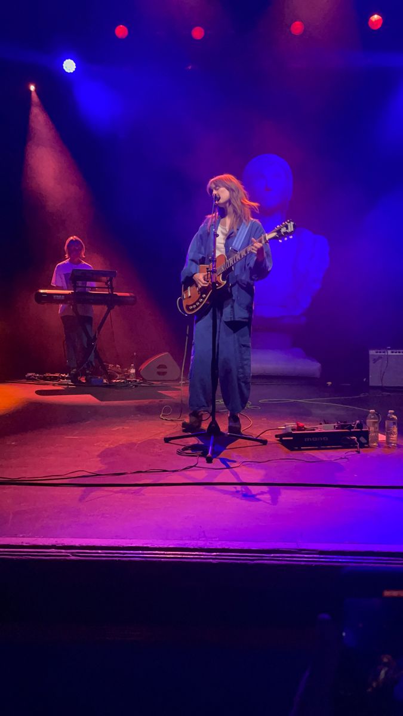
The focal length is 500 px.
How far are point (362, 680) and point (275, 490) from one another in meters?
1.46

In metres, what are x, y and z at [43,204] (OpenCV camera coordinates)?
(-2.65, -2.59, 8.49)

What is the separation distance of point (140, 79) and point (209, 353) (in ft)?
20.7

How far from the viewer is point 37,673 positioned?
1.55 metres

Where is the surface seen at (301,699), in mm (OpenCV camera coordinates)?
(220, 749, 1106)

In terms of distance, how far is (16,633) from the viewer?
64.6 inches

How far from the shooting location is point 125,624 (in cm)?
167

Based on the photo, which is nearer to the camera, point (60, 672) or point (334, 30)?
point (60, 672)

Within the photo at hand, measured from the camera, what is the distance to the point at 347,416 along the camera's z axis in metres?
4.84

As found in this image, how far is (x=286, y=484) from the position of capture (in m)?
2.66

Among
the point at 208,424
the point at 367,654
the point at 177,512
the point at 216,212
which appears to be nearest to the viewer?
the point at 367,654

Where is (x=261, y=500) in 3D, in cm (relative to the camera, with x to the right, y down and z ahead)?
(28, 68, 240)

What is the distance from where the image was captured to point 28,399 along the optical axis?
5840 millimetres

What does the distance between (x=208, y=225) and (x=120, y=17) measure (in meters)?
5.58

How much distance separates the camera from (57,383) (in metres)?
7.44

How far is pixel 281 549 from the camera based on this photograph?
1.73m

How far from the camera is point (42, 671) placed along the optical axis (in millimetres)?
1551

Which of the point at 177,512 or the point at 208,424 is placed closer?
the point at 177,512

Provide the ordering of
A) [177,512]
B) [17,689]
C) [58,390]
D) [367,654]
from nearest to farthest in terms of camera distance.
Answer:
[367,654] → [17,689] → [177,512] → [58,390]

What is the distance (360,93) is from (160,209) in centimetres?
369

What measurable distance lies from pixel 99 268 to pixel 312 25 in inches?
196

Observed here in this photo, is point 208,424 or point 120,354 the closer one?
point 208,424

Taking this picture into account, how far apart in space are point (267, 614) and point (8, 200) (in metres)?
8.28
